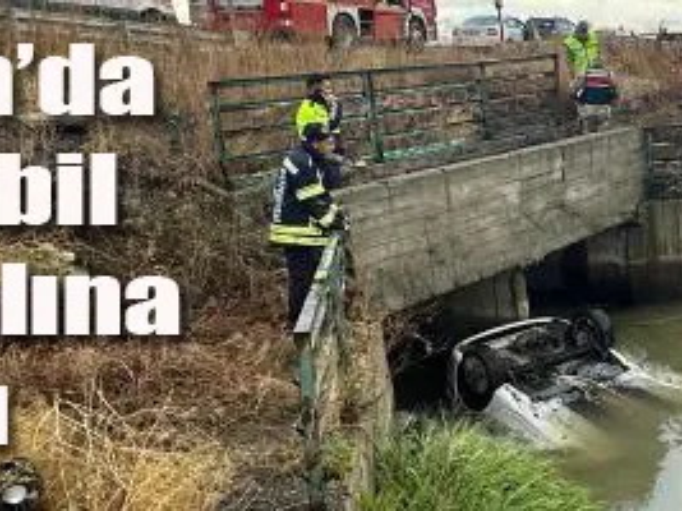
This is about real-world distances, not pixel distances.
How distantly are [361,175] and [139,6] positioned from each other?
9985mm

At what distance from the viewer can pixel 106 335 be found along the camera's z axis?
26.7ft

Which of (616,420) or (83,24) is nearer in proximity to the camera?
(616,420)

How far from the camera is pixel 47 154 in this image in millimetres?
12086

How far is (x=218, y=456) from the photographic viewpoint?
21.3 ft

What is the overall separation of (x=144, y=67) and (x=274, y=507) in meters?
3.63

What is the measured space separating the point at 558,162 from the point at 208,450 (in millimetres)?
8568

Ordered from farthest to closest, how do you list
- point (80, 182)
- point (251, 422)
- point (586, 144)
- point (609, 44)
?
point (609, 44) → point (586, 144) → point (80, 182) → point (251, 422)

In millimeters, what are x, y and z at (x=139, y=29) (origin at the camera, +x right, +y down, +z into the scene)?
(-2421, -2805, 17999)

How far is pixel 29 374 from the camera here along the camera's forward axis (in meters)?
7.33

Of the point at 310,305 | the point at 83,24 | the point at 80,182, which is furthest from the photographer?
the point at 83,24

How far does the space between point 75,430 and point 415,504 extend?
5.36 feet

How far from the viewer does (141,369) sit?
25.2 feet

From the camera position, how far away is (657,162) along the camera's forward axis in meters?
16.0

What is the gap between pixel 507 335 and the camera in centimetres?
1159

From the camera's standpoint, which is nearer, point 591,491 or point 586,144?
point 591,491

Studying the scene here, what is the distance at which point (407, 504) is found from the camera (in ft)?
22.4

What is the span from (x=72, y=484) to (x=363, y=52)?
15.8m

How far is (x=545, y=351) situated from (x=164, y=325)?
4.07m

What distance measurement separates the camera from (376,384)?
792 centimetres

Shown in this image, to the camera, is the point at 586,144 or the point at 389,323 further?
the point at 586,144

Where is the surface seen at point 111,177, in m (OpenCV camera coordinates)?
(-1.33, -0.47, 8.72)

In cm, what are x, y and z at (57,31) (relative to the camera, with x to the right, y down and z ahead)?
(-306, -249, 1633)
